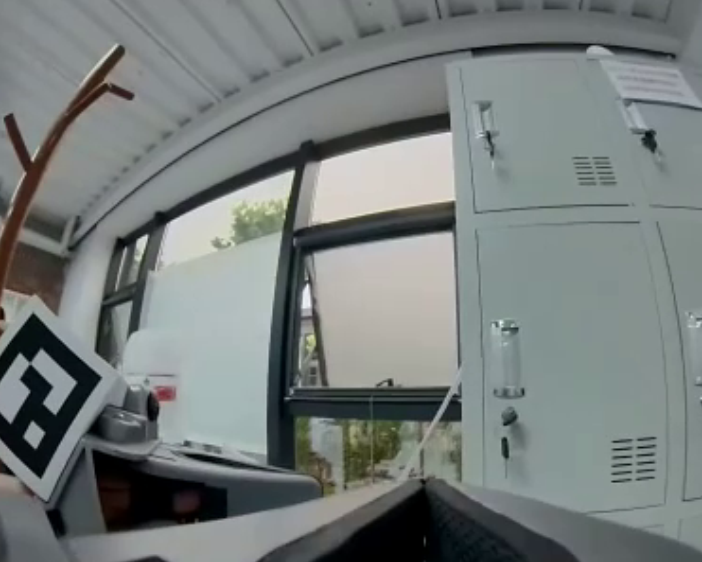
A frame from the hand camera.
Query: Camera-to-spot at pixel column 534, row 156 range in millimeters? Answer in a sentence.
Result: The picture puts the spot at pixel column 534, row 156 at a depth of 418 mm.
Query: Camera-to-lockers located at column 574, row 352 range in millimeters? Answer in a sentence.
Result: The picture puts the lockers located at column 574, row 352 at a depth of 289 mm.
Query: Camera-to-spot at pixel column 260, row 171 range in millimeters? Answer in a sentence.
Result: The picture puts the spot at pixel column 260, row 171 at a depth of 2071 mm.
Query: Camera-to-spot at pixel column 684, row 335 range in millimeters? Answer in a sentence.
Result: The picture puts the spot at pixel column 684, row 335 at a depth of 217 mm.
